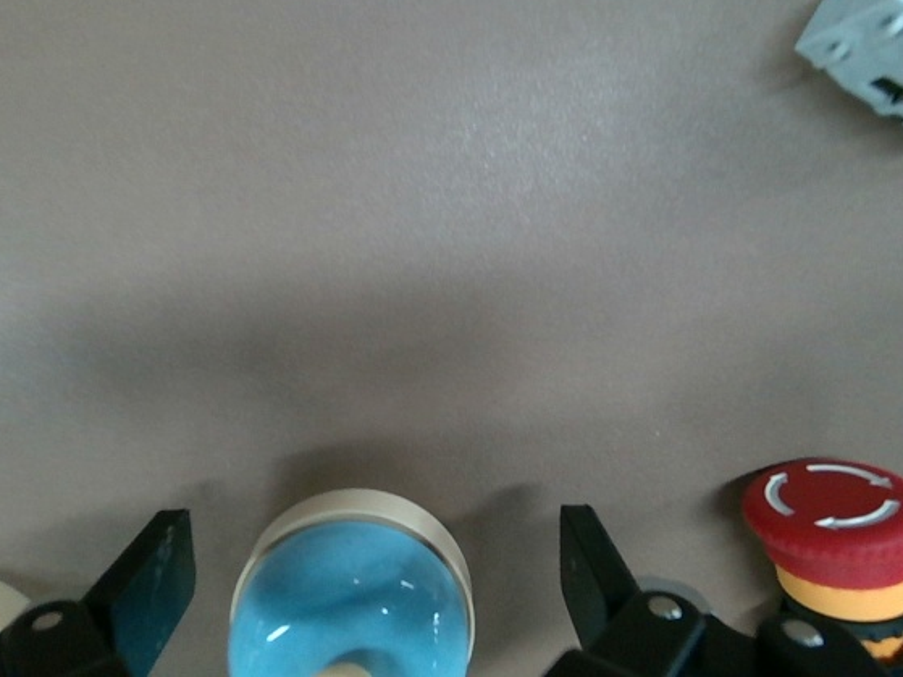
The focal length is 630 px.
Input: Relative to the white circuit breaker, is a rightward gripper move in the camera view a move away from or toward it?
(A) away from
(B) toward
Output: B
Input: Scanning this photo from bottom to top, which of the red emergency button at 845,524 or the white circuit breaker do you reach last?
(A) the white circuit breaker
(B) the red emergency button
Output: A
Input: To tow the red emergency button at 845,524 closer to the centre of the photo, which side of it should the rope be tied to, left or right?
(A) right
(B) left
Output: B
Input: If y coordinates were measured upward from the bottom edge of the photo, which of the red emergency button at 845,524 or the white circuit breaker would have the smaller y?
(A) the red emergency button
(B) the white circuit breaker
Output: A
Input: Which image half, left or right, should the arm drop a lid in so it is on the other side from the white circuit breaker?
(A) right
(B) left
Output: B
